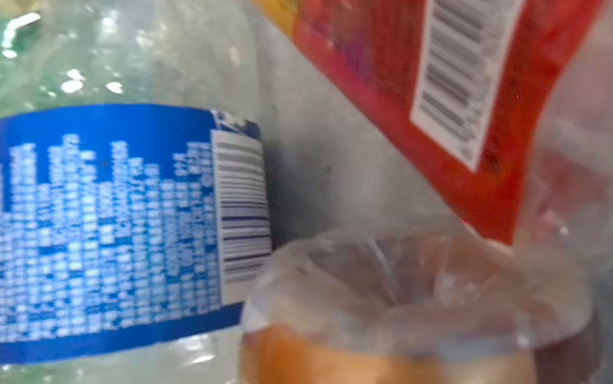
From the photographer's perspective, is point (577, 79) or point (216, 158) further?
point (216, 158)

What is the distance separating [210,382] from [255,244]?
2.6cm

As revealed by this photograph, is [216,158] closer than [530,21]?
No

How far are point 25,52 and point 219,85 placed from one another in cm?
3.4

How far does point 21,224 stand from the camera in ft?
0.338

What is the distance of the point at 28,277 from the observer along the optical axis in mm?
102

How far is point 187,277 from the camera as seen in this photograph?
0.101 meters

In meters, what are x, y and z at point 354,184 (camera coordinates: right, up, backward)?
(0.013, 0.002, -0.132)

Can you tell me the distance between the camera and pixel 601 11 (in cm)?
4.2

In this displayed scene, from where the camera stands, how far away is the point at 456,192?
67 mm

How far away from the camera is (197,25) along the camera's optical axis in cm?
11.2

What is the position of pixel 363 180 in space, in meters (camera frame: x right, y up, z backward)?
(0.015, 0.003, -0.131)

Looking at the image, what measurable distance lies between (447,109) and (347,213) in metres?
0.074

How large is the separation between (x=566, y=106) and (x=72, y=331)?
87mm

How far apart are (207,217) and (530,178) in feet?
0.214

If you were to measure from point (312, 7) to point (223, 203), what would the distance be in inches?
1.73

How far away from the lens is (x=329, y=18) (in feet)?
0.245

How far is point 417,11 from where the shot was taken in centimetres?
5.9

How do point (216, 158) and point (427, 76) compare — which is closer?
point (427, 76)

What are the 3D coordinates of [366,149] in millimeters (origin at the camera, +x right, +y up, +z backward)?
(16, 10, -131)

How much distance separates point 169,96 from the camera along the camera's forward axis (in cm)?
10.6
